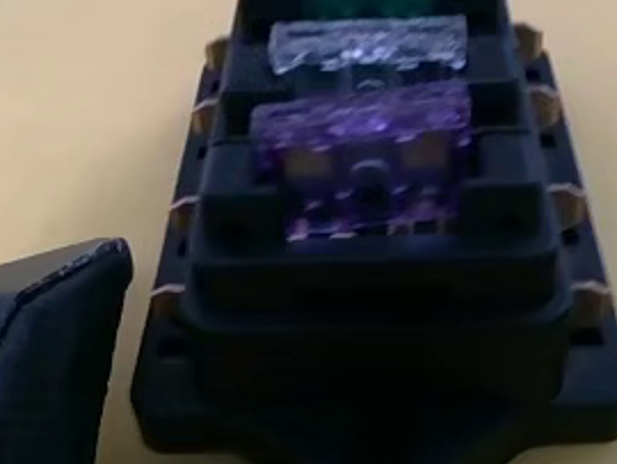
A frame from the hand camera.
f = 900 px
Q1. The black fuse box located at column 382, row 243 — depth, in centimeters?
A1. 8.3 centimeters.

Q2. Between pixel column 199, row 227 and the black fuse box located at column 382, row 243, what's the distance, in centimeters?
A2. 1.7 centimeters.

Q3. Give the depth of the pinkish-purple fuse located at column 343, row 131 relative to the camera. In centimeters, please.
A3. 8.7 centimeters.

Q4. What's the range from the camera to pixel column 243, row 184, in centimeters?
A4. 8.5 centimeters.

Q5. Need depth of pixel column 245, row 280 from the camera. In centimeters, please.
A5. 8.3 centimeters.

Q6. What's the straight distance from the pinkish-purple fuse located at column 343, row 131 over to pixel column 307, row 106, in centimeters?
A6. 0.7 centimeters.

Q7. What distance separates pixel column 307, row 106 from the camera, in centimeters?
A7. 9.2 centimeters.

